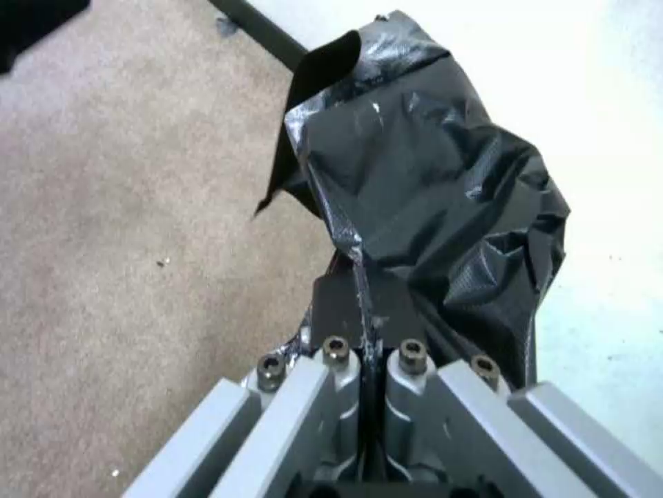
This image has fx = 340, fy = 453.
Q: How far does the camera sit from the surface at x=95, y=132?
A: about 65.7 cm
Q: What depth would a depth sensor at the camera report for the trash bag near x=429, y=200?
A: about 14.6 cm
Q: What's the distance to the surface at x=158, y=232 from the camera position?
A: about 57.3 cm
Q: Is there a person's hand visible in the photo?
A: No, there is no hand in the photo.
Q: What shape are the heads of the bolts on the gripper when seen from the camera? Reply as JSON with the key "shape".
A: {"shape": "round"}
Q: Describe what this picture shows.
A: A robot gripper is holding a crumpled black plastic bag above a speckled brownish floor, with a bright white area on the right.
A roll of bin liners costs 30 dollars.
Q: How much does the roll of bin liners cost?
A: 30 dollars
